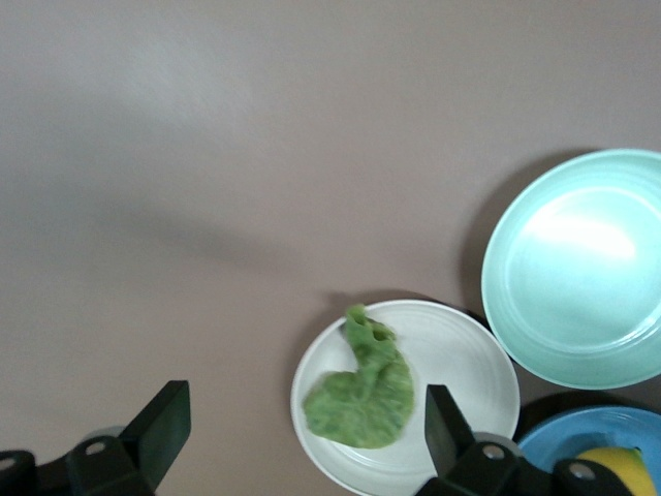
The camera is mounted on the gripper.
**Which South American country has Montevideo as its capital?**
Uruguay

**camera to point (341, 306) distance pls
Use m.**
0.361

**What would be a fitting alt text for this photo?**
A robot gripper over colourful dishes, one of them holding a green leaf.

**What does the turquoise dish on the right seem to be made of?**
It seems to be made of shiny, smooth plastic.

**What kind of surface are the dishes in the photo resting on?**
A plain, smooth greyish-beige surface

